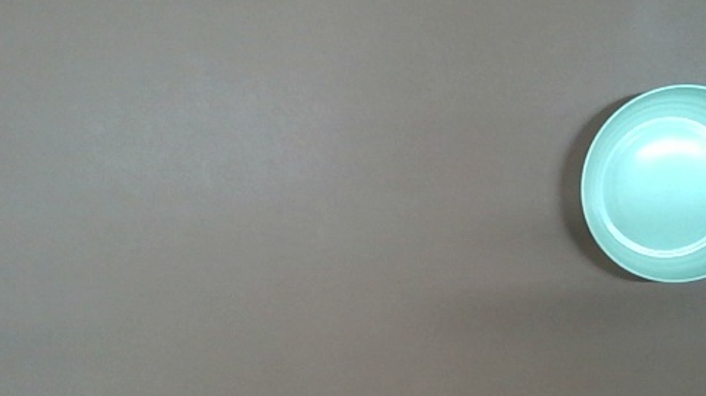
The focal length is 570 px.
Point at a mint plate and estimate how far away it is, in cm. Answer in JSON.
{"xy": [680, 181], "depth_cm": 58.7}
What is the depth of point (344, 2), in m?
0.57
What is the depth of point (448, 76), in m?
0.58
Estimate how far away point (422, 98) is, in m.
0.58
